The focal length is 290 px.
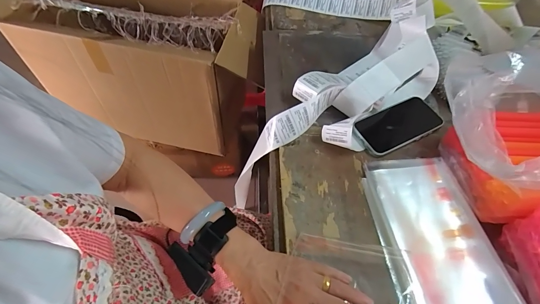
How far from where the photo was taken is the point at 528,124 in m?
0.433

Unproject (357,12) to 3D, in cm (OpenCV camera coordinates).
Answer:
(21.9, -34.8, 72.0)

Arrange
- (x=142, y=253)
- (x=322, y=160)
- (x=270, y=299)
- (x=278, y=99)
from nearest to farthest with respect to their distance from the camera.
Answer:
(x=270, y=299)
(x=142, y=253)
(x=322, y=160)
(x=278, y=99)

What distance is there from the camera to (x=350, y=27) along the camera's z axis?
2.326 feet

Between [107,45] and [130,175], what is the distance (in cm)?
45.5

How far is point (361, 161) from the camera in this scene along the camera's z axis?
47.5cm

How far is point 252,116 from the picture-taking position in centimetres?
148.4

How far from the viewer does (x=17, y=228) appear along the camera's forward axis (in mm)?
181

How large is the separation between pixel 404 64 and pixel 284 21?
0.307 m

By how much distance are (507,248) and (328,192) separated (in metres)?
0.249

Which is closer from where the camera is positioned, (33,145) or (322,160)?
(33,145)

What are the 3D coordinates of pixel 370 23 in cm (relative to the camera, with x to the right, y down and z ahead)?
(25.4, -32.4, 72.6)

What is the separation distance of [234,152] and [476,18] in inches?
32.53

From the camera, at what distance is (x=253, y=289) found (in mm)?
337

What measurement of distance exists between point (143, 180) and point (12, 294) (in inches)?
7.20

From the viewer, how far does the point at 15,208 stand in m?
0.181

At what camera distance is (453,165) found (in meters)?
0.471

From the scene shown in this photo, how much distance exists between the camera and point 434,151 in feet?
1.604

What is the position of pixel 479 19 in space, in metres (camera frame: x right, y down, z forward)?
(0.460, -0.291, 0.633)

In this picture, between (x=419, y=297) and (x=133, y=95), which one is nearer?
(x=419, y=297)

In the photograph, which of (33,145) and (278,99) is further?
(278,99)

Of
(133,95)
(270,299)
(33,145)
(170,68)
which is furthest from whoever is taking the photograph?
(133,95)
